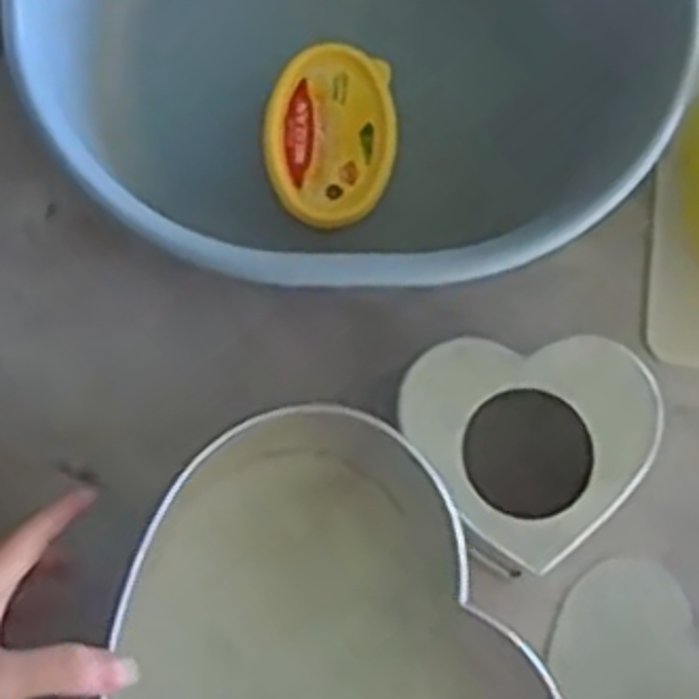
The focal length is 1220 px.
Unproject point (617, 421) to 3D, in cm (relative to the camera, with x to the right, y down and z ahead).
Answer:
(12.0, 3.2, 56.9)

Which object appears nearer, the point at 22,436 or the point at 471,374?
the point at 471,374

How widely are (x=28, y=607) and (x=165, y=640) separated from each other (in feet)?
0.222

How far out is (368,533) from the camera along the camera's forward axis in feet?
1.886

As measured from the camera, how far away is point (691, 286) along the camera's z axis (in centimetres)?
66.3

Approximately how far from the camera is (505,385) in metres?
0.570

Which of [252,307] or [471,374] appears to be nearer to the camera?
[471,374]

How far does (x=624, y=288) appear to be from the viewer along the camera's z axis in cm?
66.2

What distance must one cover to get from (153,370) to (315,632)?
0.552 feet

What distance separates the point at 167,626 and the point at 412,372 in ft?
0.535

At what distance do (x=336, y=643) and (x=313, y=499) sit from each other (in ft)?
0.216

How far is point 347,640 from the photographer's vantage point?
567 millimetres

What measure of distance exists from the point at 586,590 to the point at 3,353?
1.064 feet

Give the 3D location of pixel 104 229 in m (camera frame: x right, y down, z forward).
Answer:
(-0.134, -0.066, 0.656)

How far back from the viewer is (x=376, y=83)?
62.1 cm

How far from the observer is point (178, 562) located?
0.573 m

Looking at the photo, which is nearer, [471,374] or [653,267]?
[471,374]

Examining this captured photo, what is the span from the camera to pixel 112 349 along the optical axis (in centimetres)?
64.8

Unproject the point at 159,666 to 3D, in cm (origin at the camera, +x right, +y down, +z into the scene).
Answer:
(-8.8, 14.5, 56.2)

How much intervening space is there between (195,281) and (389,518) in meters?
0.176

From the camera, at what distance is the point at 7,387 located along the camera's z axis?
24.91 inches
